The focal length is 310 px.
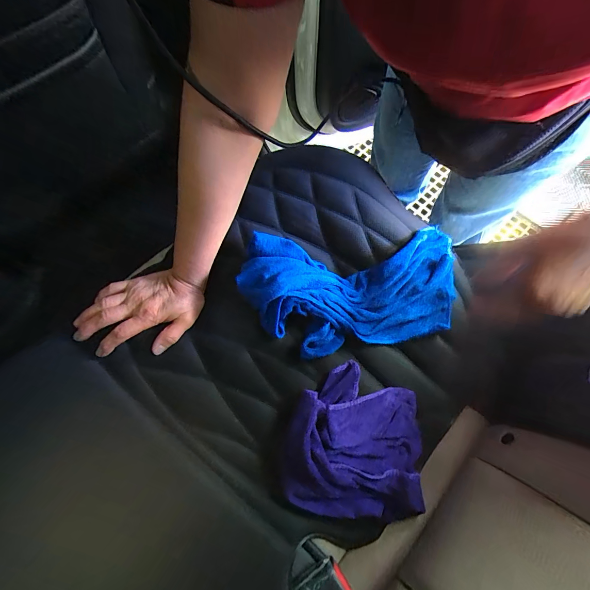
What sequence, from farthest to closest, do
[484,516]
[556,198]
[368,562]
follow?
[556,198], [368,562], [484,516]

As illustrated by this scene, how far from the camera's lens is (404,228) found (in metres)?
0.47

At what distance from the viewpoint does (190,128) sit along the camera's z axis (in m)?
0.31

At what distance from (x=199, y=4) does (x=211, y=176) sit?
0.459 feet

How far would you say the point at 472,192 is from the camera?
2.026 feet

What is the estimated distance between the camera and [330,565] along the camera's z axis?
0.36 metres

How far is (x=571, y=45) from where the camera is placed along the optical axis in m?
0.19

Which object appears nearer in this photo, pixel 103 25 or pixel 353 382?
pixel 353 382

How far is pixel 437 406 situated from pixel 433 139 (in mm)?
397

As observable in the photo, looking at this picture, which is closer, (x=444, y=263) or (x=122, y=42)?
(x=444, y=263)

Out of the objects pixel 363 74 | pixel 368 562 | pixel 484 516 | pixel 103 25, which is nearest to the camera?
pixel 484 516

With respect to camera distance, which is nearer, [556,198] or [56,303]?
[56,303]

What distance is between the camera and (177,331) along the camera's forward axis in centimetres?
39.2

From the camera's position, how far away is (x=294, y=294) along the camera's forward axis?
0.40 m

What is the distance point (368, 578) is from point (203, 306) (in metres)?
0.40

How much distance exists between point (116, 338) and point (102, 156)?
446 mm

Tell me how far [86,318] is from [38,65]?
1.554 feet

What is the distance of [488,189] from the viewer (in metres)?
0.59

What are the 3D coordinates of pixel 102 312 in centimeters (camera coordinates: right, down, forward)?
(-23.8, 2.2, 37.8)

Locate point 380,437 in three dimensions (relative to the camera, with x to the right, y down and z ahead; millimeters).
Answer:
(111, 184, 395)

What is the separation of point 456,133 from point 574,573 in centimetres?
48.6

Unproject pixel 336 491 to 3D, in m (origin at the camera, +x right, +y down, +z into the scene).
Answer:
(0.050, 0.239, 0.371)

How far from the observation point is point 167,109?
0.70m
